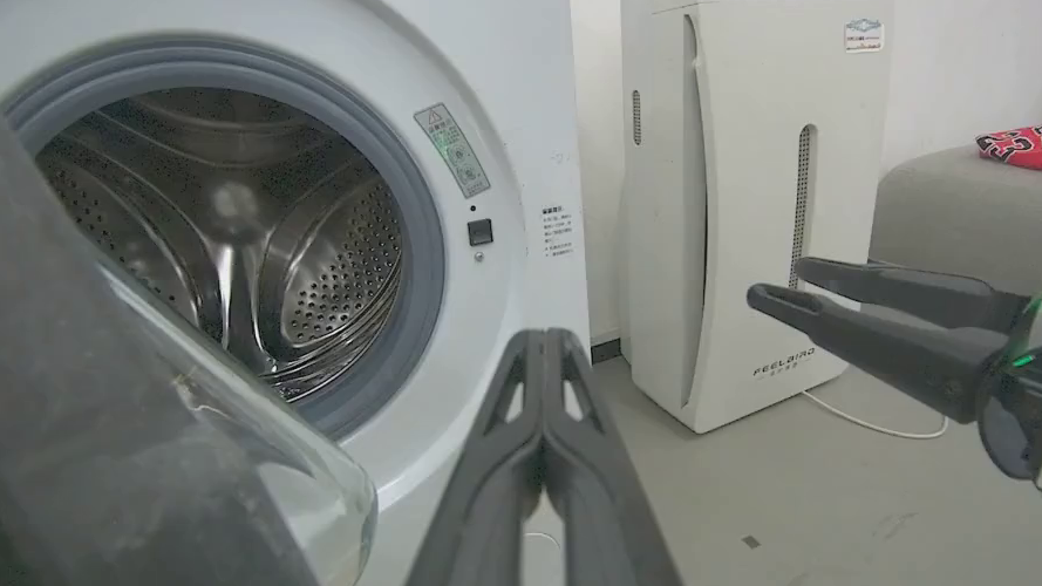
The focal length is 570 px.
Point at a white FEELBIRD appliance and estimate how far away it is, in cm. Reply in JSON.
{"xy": [760, 162], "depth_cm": 79.9}
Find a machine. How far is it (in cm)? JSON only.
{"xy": [515, 80], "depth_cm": 45.8}
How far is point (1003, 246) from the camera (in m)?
1.103
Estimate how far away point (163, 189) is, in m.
0.699
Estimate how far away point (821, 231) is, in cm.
90.7
